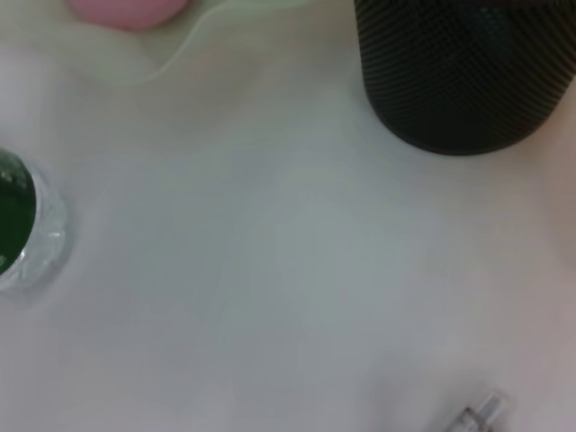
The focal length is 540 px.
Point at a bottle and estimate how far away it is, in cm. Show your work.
Position in the image: (32, 209)
Endpoints: (33, 166), (33, 284)
Size in the image = 284 - 166 = 118 px
Physical size ≈ 4.9 cm
Distance from the camera = focal length × physical size / size in the image = 540 × 4.9 / 118 = 22.4 cm
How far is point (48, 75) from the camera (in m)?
0.265
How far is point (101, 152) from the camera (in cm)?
24.7
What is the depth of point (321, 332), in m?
0.206
